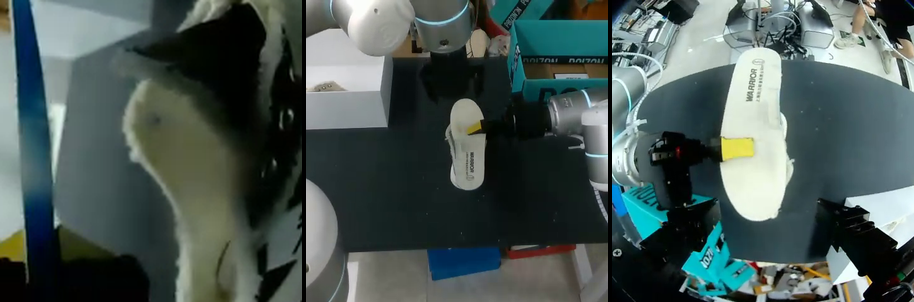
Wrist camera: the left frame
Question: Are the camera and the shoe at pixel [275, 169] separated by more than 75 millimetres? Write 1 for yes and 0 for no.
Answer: 1

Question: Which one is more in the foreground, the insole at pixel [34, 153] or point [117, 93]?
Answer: The insole at pixel [34, 153].

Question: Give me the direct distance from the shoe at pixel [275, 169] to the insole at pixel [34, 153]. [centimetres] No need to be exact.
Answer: Approx. 8 centimetres.

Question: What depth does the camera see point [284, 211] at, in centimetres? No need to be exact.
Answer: Approx. 11 centimetres.

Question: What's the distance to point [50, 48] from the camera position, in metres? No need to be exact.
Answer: Approx. 0.55 metres.

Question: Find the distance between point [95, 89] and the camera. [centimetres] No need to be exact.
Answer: Approx. 51 centimetres.

